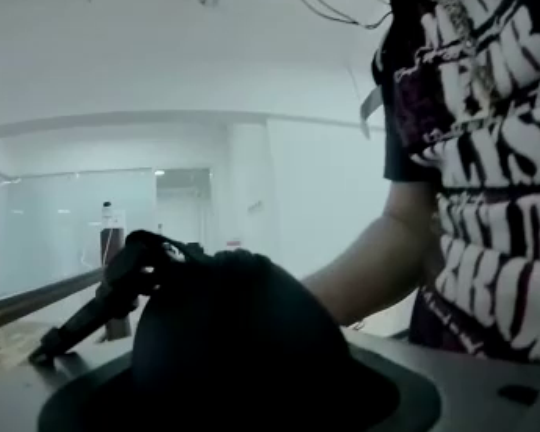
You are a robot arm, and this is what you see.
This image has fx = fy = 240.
Question: Depth of the point at 60,52 from the viewer?
Answer: Approximately 130 cm.

Question: how far away is the point at 162,82 from the point at 290,47
Answer: Close to 132 cm.

Question: Estimate how far from the lens the point at 130,165 is.
Answer: Maybe 308 cm.

Question: Find the distance between the point at 352,171 and the camera.
Answer: Looks like 215 cm.

